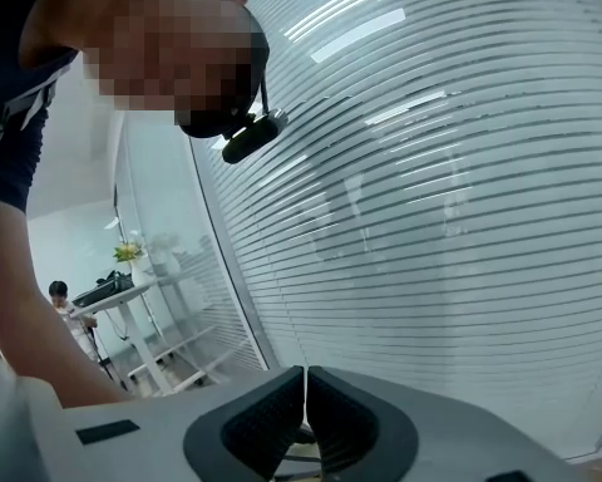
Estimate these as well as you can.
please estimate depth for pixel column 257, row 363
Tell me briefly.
Depth: 601 mm.
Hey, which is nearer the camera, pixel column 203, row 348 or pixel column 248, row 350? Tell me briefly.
Pretty sure it's pixel column 248, row 350.
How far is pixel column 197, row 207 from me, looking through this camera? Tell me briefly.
Approximately 605 mm.
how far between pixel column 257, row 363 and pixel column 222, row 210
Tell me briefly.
That's roughly 542 mm.
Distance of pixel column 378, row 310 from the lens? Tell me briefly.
I'd estimate 331 mm.
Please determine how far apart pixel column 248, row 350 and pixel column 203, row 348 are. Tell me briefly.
It comes to 530 mm.
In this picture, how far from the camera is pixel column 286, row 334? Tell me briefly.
503 mm or so.
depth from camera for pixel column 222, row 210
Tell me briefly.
The depth is 542 mm.
